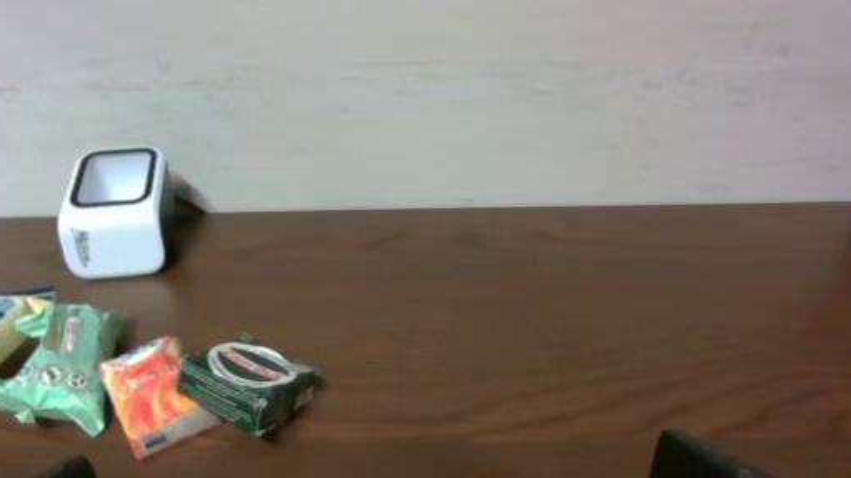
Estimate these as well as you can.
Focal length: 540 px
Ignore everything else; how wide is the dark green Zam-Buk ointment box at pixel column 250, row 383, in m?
0.071
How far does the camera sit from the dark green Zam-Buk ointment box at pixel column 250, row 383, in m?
0.311
